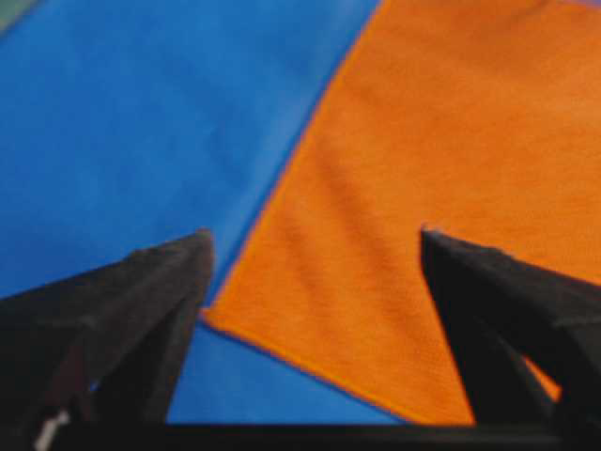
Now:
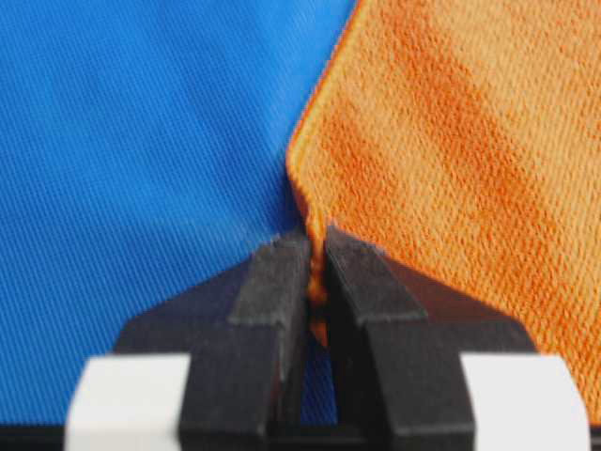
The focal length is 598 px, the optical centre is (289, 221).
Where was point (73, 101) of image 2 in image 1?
[111, 206]
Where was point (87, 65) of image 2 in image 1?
[120, 186]
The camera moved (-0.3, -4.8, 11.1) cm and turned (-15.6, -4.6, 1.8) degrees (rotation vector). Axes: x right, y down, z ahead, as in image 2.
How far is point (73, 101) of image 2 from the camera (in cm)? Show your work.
Same point in image 1: (111, 206)
Lens distortion: small
Without the rotation = (111, 206) rotated by (15.6, 4.6, -1.8) degrees = (153, 45)
Parallax in x = 153 - 73 = 80 px
Pixels from centre = 153 - 289 = -136 px
Depth = (focal length * move right - pixels from centre * move ahead) / parallax = (598 * (-0.3) - (-136) * 11.1) / 80 = (-179.4 - (-1509.6)) / 80 = 1330.2 / 80 = 16.6 cm
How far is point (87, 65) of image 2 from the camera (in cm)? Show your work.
Same point in image 1: (120, 186)
Lens distortion: small
Without the rotation = (120, 186) rotated by (15.6, 4.6, -1.8) degrees = (160, 23)
Parallax in x = 160 - 87 = 73 px
Pixels from centre = 160 - 289 = -129 px
Depth = (focal length * move right - pixels from centre * move ahead) / parallax = (598 * (-0.3) - (-129) * 11.1) / 73 = (-179.4 - (-1431.9)) / 73 = 1252.5 / 73 = 17.2 cm
